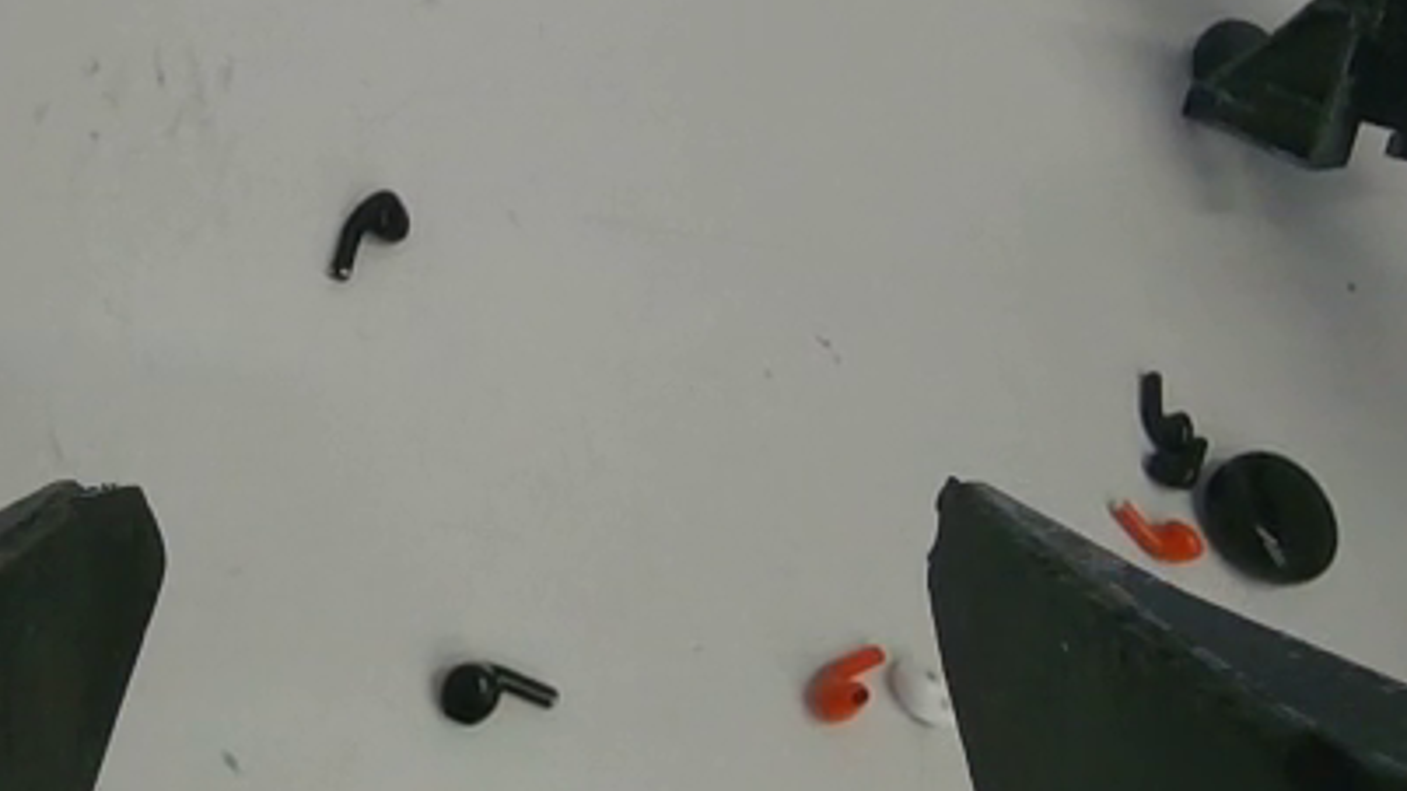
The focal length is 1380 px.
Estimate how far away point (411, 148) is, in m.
0.433
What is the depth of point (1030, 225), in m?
0.522
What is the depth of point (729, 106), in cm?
49.1
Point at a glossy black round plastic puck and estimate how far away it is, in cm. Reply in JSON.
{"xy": [1272, 523], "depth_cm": 47.5}
